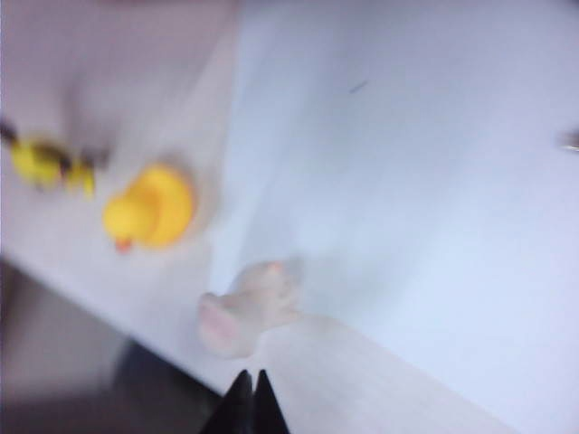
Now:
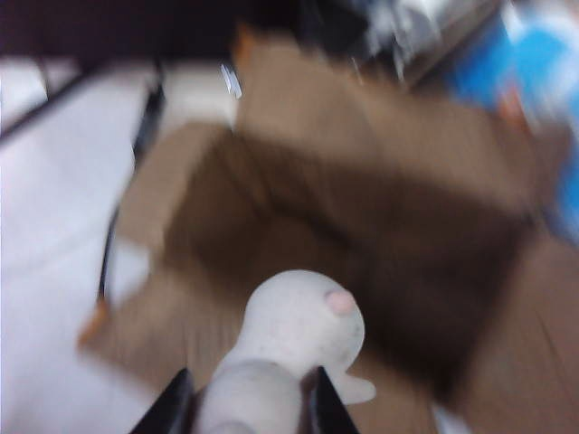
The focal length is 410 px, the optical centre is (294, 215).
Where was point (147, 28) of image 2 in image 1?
out of view
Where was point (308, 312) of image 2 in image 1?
moved
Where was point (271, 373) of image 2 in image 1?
moved
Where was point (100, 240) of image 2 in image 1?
out of view
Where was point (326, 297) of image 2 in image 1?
moved
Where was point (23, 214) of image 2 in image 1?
out of view
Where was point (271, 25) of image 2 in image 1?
out of view
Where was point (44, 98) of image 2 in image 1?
out of view
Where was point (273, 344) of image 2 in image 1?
moved
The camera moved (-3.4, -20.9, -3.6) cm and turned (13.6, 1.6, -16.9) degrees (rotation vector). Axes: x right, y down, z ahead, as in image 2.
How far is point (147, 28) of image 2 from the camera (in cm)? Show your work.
Same point in image 1: out of view, so can't triangulate
Estimated depth: about 41.6 cm
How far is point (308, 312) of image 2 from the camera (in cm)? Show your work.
Same point in image 1: it moved, so can't triangulate
Estimated depth: about 11.3 cm
